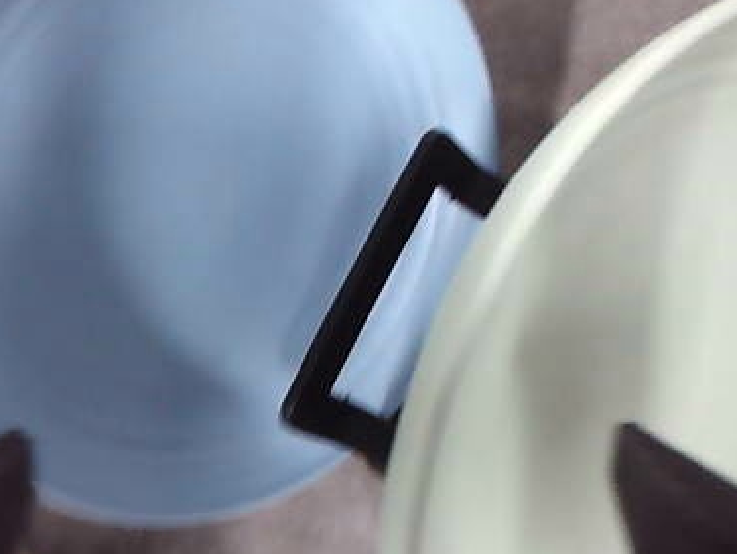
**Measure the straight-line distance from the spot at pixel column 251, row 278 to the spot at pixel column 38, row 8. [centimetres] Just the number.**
11

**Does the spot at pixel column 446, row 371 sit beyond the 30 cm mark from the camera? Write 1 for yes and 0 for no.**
0

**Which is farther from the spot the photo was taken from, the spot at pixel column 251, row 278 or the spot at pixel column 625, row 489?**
spot at pixel column 251, row 278

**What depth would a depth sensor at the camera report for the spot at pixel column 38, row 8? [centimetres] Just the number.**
23

